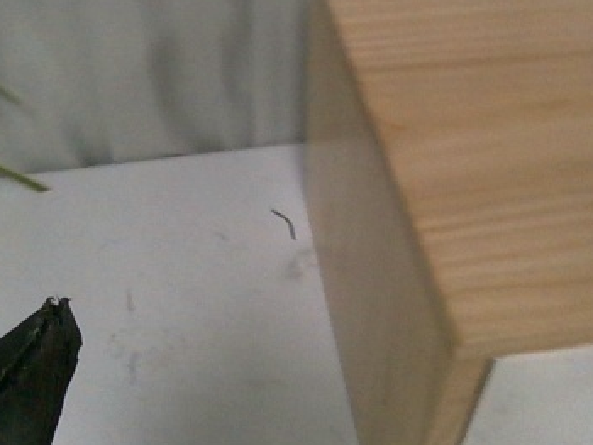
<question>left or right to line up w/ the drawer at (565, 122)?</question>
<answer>Right!</answer>
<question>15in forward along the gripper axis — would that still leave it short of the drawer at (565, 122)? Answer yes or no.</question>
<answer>No.</answer>
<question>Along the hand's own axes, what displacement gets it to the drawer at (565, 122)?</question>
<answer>4.3in to the right; 2.0in down; 6.7in forward.</answer>
